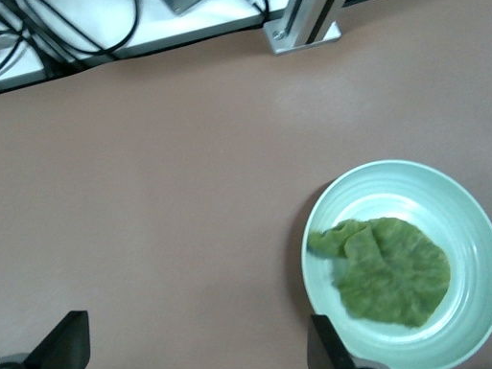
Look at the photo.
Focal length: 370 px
What is the forward (approach-axis) distance from the jaw tips to the lettuce? Report lengths in centimetres. Round it. Say it as you would aloud.
Nineteen centimetres

What's the distance to the plate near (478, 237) from the camera position? Report lengths in centimetres. Round it. Say it as you would aloud.
Thirty-seven centimetres

What is the forward (approach-axis) distance from the jaw tips to the aluminium post? Report lengths in centimetres. Round it. Say it as you would aloud.
Twenty-one centimetres

What is the lateral distance, with direction, from the gripper tips to the plate? Report lengths in centimetres. Round it. Say it as you would aloud.
Twenty-six centimetres to the right

left or right to line up w/ the aluminium post?
Right

Operator here: in the gripper camera, should I jog up or down to aim at the aluminium post?
Up

Gripper needs to go left or right to reach the lettuce?
Right

